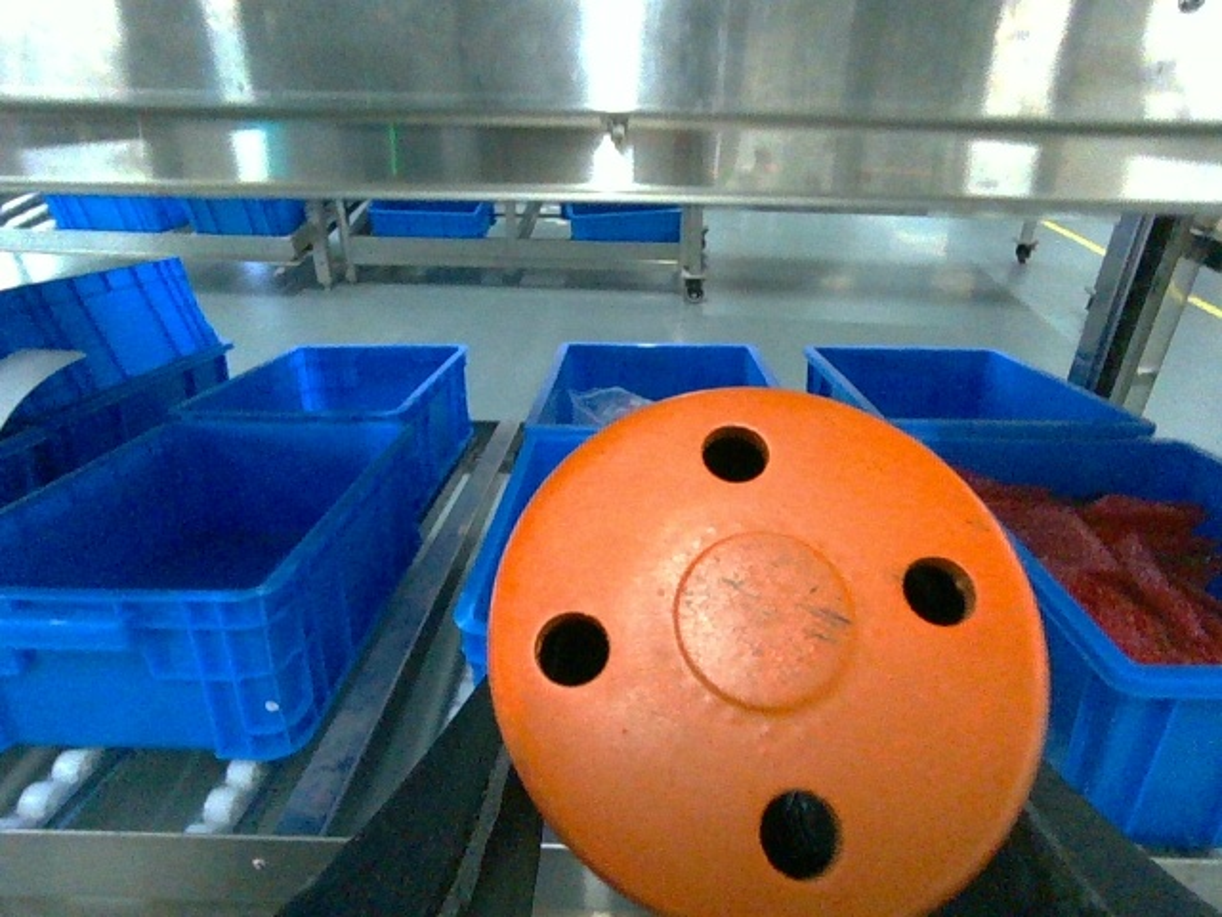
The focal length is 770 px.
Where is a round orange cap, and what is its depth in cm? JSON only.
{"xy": [764, 639], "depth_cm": 6.4}
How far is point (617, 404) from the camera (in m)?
1.120
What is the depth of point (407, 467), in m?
0.944
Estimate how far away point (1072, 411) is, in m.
1.103
